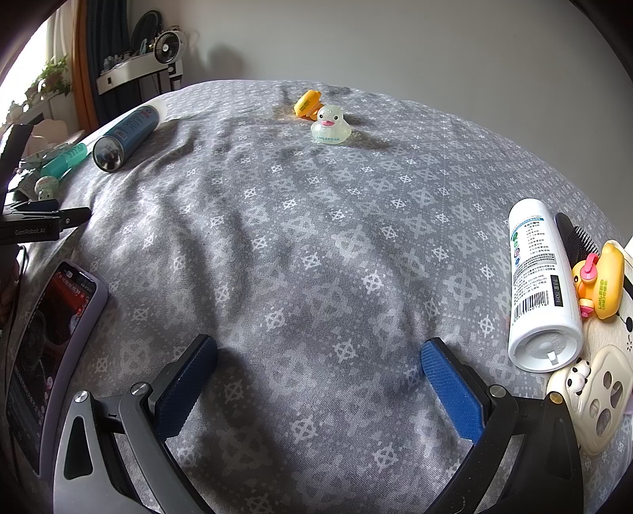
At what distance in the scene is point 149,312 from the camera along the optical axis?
11.9 centimetres

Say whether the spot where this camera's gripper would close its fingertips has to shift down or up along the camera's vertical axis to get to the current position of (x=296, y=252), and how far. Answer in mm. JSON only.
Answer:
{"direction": "up", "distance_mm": 50}

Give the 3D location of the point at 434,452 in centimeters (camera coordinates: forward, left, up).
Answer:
(8.5, -5.7, -8.5)

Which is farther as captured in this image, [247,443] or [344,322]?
[344,322]

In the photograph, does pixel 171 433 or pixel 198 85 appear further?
pixel 198 85

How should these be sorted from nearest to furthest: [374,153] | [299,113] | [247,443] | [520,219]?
1. [247,443]
2. [520,219]
3. [374,153]
4. [299,113]

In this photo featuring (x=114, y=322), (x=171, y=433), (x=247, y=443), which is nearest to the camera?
(x=171, y=433)

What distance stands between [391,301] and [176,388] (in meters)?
0.113

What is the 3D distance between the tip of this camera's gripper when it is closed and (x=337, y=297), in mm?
26

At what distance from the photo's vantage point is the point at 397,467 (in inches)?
3.24

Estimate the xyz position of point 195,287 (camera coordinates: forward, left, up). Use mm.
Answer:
(130, 69, -7)

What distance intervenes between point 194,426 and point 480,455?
11.5 cm

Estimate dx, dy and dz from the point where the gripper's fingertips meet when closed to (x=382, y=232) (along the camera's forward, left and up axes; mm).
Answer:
(25, -42, 64)

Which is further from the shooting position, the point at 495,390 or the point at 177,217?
the point at 177,217

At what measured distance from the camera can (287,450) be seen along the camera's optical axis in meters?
0.088

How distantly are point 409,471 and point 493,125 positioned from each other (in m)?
1.101

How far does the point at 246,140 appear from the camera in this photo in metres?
0.232

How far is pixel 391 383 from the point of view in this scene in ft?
0.353

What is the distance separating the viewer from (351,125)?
26.5cm

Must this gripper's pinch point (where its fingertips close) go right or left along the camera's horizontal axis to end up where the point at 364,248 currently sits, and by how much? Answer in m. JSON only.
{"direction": "right", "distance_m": 0.028}

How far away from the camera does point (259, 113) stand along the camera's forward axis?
0.282 m

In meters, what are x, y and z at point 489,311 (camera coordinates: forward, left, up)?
(0.127, -0.110, -0.023)

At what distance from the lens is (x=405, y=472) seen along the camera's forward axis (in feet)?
0.263

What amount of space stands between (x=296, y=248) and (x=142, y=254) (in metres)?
0.107

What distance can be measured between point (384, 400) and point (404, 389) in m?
0.012

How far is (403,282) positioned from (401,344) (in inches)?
1.44

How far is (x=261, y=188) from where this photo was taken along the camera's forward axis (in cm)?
18.1
